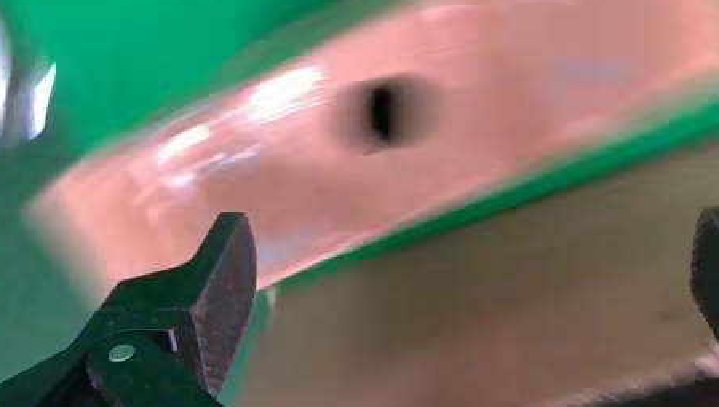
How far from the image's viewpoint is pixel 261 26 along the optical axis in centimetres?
44.6

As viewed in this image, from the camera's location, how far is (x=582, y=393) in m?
0.24

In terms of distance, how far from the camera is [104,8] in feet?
1.49

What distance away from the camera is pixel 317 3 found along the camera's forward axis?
0.44 m

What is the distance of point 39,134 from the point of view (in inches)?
19.49
